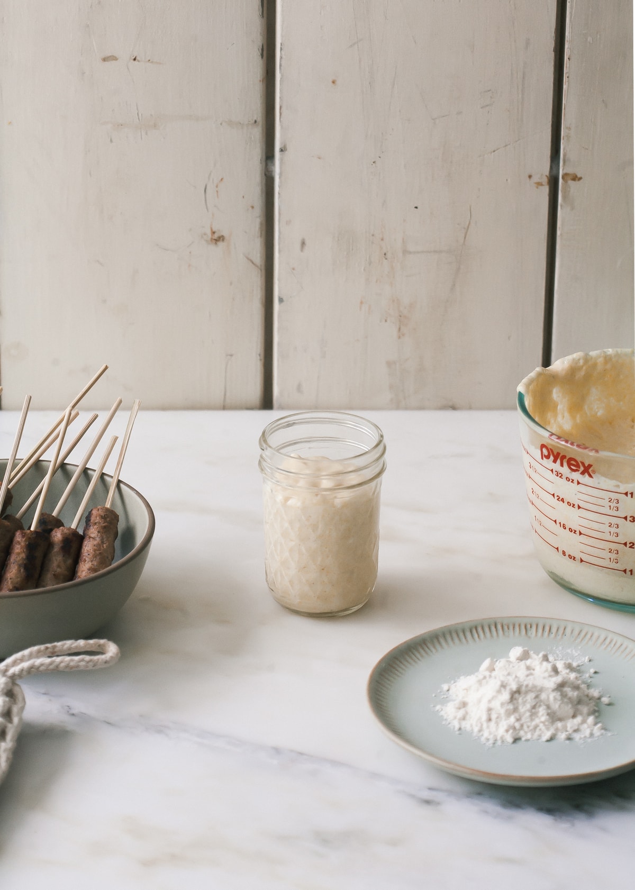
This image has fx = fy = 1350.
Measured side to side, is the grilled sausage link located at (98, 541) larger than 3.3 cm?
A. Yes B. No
B
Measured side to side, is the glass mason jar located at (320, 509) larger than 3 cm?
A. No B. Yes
B
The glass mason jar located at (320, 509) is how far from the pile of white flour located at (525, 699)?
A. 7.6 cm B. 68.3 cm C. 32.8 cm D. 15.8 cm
D
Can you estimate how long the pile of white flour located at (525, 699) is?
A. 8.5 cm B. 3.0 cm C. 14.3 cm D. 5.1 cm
A
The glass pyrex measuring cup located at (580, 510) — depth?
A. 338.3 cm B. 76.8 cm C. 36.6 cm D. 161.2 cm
B
